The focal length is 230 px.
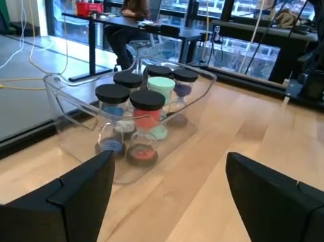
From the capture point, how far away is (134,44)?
10.212 ft

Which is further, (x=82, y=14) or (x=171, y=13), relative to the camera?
(x=171, y=13)

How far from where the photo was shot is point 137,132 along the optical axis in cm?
28.3

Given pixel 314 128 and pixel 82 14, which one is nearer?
pixel 314 128

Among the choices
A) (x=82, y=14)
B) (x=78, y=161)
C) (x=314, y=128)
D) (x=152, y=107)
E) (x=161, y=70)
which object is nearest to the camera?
(x=152, y=107)

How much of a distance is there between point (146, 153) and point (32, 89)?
8.639ft

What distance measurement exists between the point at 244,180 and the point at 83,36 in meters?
4.81

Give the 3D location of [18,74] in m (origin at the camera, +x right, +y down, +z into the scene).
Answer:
(-1.839, -0.593, 2.802)

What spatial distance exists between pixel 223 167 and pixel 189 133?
0.318ft

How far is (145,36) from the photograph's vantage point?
286.0cm

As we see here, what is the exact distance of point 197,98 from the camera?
440 millimetres

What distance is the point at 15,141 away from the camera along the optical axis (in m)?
0.32

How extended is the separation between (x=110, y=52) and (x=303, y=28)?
3.45 meters

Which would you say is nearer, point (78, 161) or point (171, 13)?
point (78, 161)

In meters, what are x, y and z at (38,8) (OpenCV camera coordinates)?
(-2.543, -2.331, 4.510)

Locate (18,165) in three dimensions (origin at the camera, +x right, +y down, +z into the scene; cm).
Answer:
(-19.5, 6.1, 29.7)

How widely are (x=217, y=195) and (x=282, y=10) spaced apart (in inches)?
50.27

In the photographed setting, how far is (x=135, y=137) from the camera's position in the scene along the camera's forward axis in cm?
28.4

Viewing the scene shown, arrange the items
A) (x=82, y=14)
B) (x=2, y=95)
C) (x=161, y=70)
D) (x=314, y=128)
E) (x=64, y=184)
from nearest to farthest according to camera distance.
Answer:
(x=64, y=184)
(x=161, y=70)
(x=314, y=128)
(x=2, y=95)
(x=82, y=14)

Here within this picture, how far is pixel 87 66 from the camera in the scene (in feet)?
11.16

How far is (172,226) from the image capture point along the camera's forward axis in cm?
25.2

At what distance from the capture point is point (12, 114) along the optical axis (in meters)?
1.98

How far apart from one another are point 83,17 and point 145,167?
252.3cm
